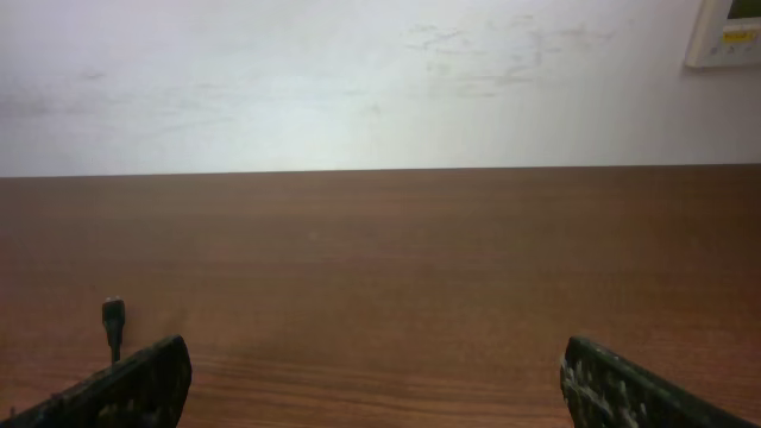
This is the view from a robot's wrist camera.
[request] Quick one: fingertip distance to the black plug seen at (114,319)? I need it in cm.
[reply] 32.9
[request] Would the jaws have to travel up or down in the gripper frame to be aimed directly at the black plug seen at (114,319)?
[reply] down
